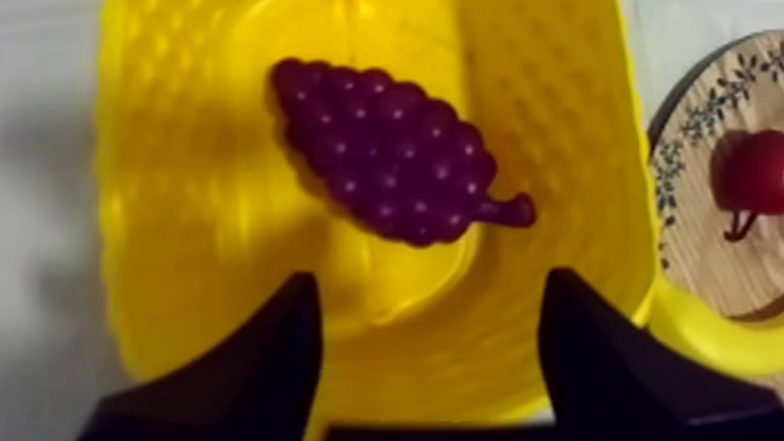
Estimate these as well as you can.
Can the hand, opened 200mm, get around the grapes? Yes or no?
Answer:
Yes.
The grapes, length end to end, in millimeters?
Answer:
117mm.
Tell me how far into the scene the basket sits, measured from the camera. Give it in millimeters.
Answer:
231mm.
